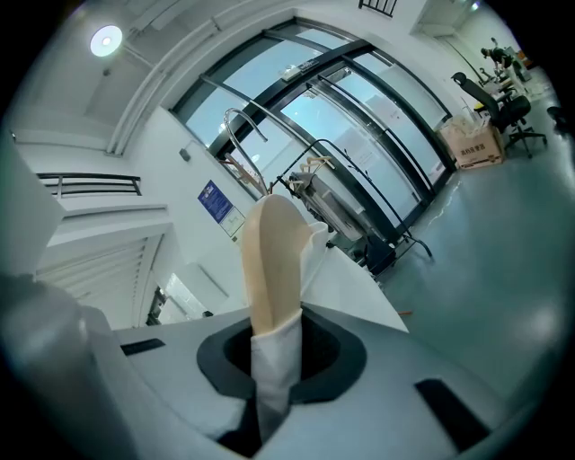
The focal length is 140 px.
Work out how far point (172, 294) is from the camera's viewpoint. I'd say 4 ft.
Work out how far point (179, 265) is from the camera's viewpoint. I'd say 6 ft.
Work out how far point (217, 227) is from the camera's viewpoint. I'd say 5 ft.
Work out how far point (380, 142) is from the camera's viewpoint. I'd say 4 ft.
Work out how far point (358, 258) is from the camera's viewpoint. I'd say 6 ft.
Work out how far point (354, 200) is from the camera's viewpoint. I'd say 5 ft.
